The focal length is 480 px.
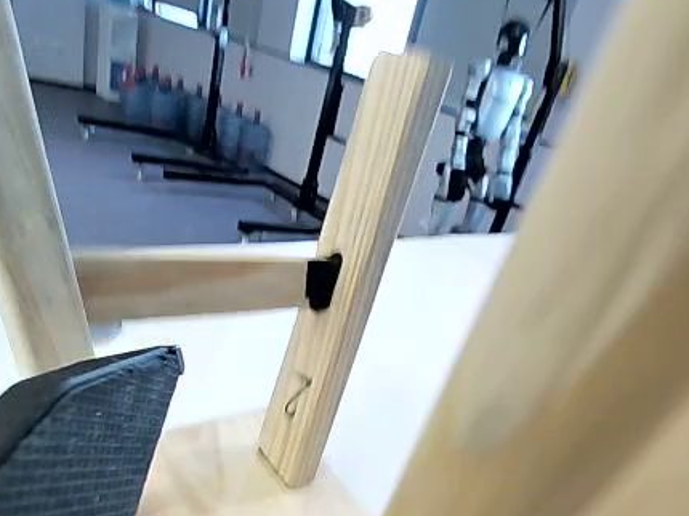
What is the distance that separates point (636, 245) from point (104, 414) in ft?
0.27

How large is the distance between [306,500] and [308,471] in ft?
0.05

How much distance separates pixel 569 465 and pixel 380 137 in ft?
0.56

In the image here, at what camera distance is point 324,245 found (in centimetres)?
25.2

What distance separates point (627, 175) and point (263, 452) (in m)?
0.29

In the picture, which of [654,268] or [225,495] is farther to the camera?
[225,495]

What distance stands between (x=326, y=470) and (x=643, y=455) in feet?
0.88

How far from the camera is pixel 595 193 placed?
7.3cm

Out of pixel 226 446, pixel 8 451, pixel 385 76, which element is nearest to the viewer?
pixel 8 451

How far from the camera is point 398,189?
220 mm

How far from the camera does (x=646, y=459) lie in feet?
0.21

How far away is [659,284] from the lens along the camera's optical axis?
0.07 metres

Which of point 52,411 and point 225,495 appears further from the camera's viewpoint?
point 225,495

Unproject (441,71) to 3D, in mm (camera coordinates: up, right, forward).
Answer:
(76, 40, 209)

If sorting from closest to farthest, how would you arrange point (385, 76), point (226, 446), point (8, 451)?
1. point (8, 451)
2. point (385, 76)
3. point (226, 446)

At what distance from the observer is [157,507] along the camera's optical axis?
0.825ft

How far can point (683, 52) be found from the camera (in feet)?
0.22

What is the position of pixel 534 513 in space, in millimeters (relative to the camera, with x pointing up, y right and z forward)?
(-43, 32, 75)

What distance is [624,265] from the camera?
68 millimetres

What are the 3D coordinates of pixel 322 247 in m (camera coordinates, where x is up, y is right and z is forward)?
(0.005, -0.011, 0.254)

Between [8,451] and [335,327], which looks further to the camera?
[335,327]

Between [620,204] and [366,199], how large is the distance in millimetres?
162

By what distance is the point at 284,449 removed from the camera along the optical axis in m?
0.28
